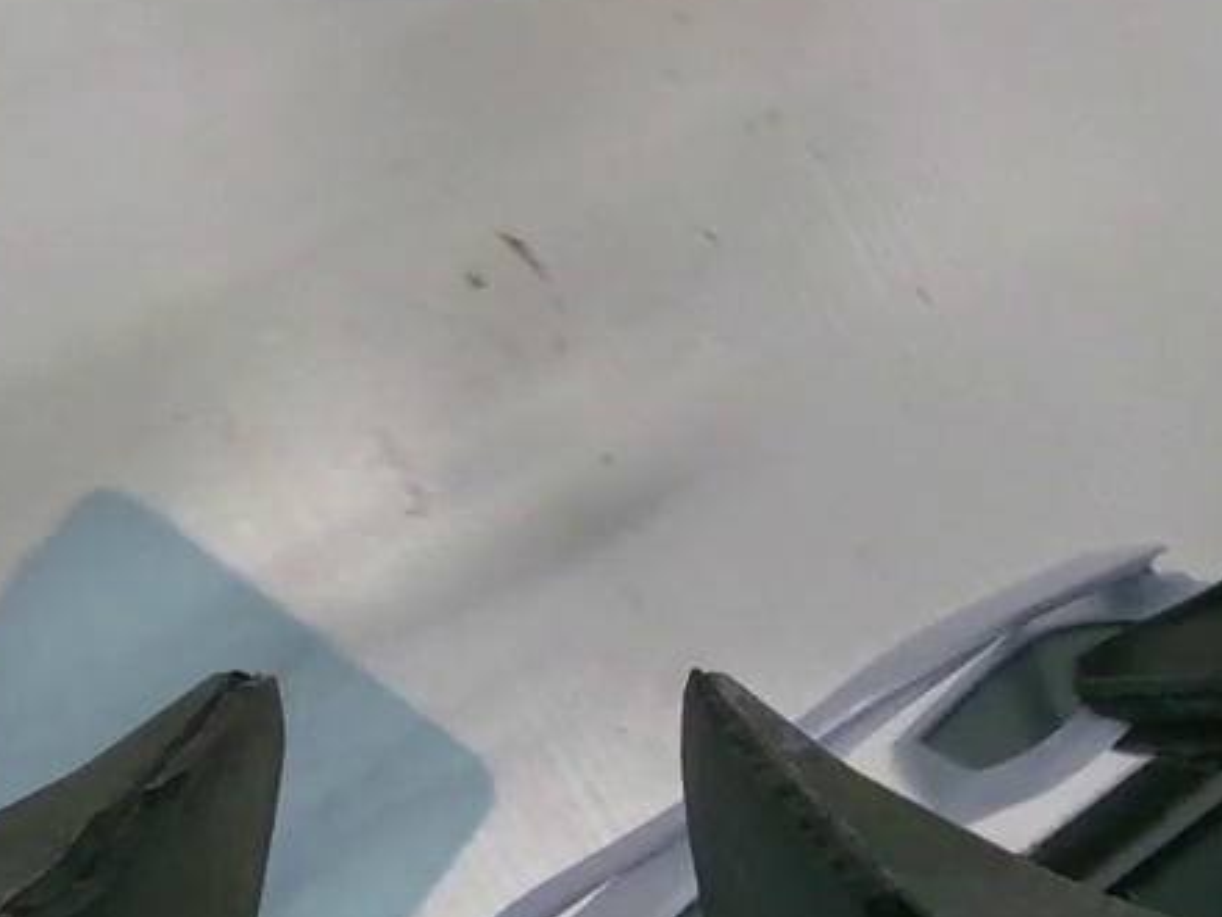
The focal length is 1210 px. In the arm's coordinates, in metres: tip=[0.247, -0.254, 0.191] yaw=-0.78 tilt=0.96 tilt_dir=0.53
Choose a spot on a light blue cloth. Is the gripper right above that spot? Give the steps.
Light blue cloth: pixel (123, 618)
Where the gripper would land: (262, 641)
Offset right in the image ≈ -0.035 m
Offset up in the image ≈ 0.007 m
Image right, in the arm's axes = (cos(yaw), sin(yaw)) = (cos(-0.78), sin(-0.78)) = (0.711, -0.703)
Image up, in the arm's axes = (-sin(yaw), cos(yaw)) = (0.703, 0.711)
Move = offset right · image right + offset up · image up = -0.035 · (0.711, -0.703) + 0.007 · (0.703, 0.711) = (-0.020, 0.030) m
Goal = tip + move = (0.247, -0.254) + (-0.020, 0.030) = (0.227, -0.224) m
Distance to move = √((-0.020)² + 0.030²) = 0.036 m
Lined up (within 0.02 m)? 0.036 ≥ 0.02, so no
